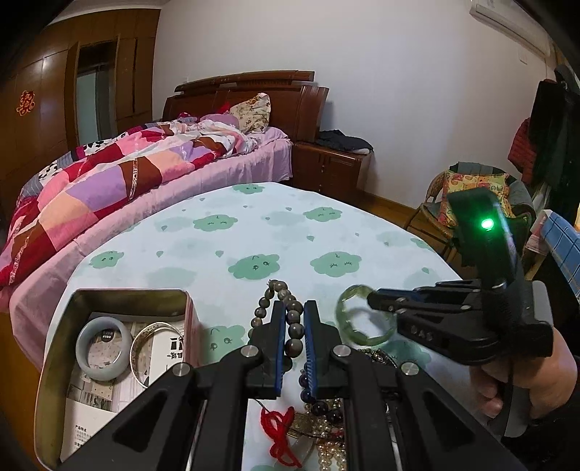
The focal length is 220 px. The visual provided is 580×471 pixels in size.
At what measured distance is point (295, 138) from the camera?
5.208ft

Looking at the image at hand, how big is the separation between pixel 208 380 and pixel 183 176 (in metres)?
1.03

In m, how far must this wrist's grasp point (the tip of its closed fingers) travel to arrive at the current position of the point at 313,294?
0.12

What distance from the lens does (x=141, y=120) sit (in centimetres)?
232.0

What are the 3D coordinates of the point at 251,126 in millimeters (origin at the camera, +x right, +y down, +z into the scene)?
(-306, -907, 1451)

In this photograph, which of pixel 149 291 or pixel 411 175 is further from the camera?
pixel 411 175

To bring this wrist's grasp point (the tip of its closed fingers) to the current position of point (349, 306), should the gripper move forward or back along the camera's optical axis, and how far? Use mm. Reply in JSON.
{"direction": "forward", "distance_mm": 109}

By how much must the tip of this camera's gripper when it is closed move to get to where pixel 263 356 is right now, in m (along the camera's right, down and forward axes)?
(-0.011, 0.006, -0.053)

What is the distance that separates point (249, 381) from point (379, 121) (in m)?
1.89

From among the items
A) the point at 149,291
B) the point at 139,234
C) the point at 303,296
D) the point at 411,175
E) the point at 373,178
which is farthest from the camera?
the point at 373,178

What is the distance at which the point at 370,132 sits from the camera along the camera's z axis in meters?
1.54

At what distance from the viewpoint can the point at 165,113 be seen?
2.04 meters

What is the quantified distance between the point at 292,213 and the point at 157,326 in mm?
275

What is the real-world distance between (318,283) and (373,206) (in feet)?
5.67

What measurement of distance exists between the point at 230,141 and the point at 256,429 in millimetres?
1328

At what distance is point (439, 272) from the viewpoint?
0.28 m

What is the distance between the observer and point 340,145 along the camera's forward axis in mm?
1448

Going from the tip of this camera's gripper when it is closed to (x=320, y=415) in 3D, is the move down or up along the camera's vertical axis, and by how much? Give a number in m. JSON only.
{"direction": "down", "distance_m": 0.091}

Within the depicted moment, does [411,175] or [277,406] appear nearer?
[277,406]

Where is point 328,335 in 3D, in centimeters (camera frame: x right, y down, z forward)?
(1.6, 3.7, 9.1)

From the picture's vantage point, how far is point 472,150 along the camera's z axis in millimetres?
1203

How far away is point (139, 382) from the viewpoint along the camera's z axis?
0.442 ft

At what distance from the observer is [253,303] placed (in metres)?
0.23

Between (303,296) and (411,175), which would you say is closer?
(303,296)

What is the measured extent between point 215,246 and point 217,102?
209.6cm

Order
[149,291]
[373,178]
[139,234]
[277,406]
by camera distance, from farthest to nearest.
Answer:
1. [373,178]
2. [139,234]
3. [149,291]
4. [277,406]

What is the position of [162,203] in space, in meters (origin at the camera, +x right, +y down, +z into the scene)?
(-0.519, -0.184, 0.771)
